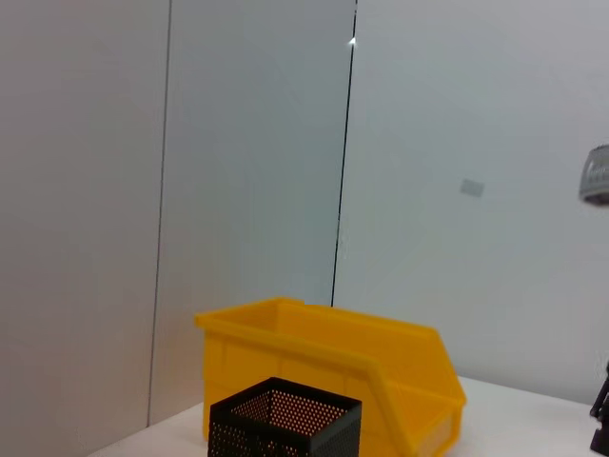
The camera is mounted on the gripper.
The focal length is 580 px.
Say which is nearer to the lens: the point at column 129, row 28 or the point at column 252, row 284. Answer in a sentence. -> Of the two, the point at column 129, row 28 and the point at column 252, row 284, the one nearest the camera is the point at column 129, row 28.
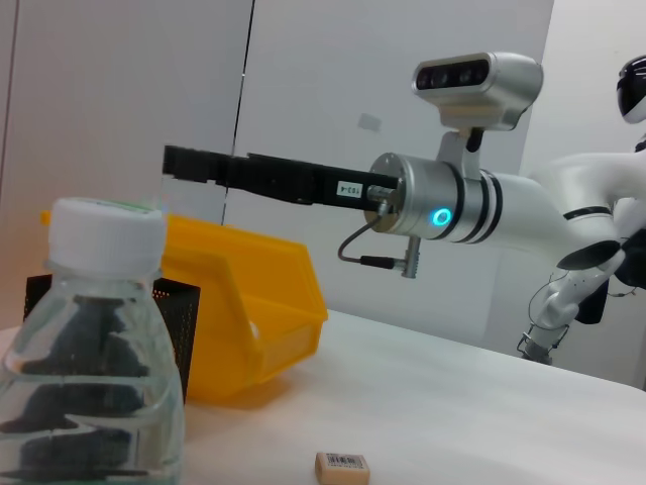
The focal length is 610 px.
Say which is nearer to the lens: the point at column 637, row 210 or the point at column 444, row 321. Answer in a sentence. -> Of the two, the point at column 637, row 210 and the point at column 444, row 321, the one nearest the camera is the point at column 444, row 321.
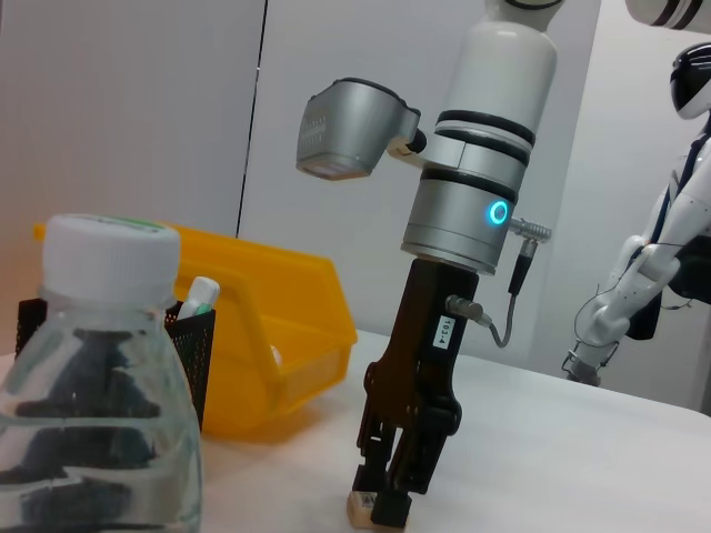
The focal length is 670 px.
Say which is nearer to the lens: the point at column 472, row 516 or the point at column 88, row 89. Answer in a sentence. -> Of the two, the point at column 472, row 516 and the point at column 88, row 89, the one nearest the camera is the point at column 472, row 516.
